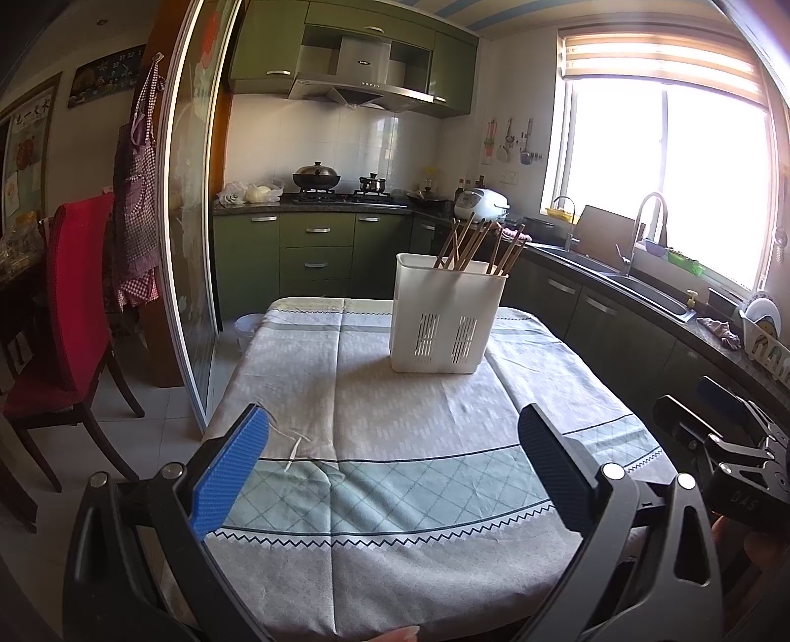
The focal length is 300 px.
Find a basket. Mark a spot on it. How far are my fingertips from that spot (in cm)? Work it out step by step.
Where the fingertips would meet: at (391, 403), depth ~ 13.1 cm
Basket: at (443, 310), depth ~ 38.8 cm
Forward = object depth - fingertip depth = 38.8 - 13.1 = 25.7 cm
Right of the fingertips ~ 6.5 cm
Down from the fingertips ~ -5.1 cm
Distance = sqrt(forward**2 + right**2 + down**2) = sqrt(25.7**2 + 6.5**2 + (-5.1)**2) = 27.0 cm
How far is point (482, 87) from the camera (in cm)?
174.1
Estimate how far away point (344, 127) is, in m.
1.95
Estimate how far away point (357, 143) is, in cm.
205.4
